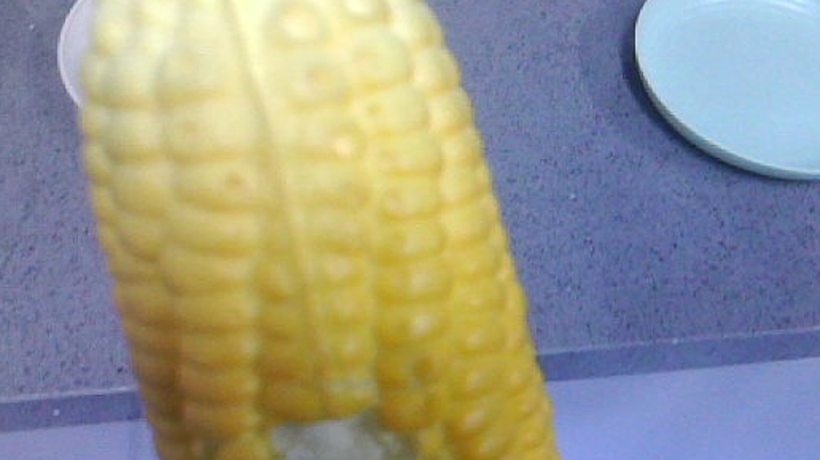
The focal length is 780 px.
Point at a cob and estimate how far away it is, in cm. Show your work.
Pixel: (322, 303)
Opposite edges: (146, 411), (527, 311)
Size in the image = sqrt((527 - 146)**2 + (411 - 311)**2) = 394 px
Real size ~ 4.4 cm
Depth = focal length * real size / size in the image = 780 * 4.4 / 394 = 8.7 cm
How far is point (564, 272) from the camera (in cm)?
48.6
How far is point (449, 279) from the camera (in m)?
0.084
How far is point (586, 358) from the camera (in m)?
0.468
